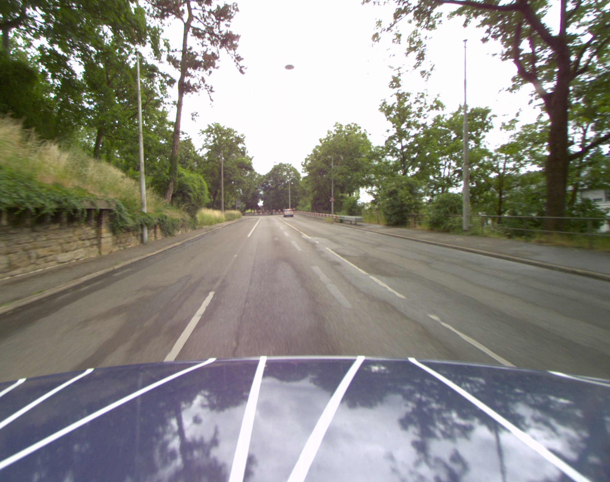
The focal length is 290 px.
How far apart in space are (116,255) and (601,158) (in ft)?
75.8

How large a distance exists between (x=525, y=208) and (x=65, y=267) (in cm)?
2293

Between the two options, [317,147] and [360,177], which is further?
[317,147]

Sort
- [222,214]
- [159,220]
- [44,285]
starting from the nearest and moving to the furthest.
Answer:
1. [44,285]
2. [159,220]
3. [222,214]

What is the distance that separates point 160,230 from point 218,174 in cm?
3892

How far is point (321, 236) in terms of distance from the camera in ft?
56.9

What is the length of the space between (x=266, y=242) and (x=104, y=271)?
25.9 ft

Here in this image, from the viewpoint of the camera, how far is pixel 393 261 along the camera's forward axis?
9266mm

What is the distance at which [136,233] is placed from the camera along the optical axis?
11.9 m

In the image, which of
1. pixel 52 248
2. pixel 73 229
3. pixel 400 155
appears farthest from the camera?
pixel 400 155

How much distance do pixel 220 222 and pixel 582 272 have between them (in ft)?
97.7

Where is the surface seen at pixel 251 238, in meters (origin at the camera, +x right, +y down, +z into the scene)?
(-3.18, -0.15, 16.20)

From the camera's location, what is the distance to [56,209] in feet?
21.9

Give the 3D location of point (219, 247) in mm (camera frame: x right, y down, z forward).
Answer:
(-4064, 277, 13088)

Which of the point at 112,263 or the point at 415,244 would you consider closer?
the point at 112,263

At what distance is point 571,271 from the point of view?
785cm

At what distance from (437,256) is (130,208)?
37.5 feet

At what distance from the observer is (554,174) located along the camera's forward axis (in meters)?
11.0

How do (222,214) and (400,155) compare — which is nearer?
(400,155)

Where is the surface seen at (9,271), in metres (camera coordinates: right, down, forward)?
(-6.64, 0.72, 5.67)

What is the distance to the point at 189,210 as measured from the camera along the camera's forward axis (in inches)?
865

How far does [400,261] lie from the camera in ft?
30.7

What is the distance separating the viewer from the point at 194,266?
8637mm
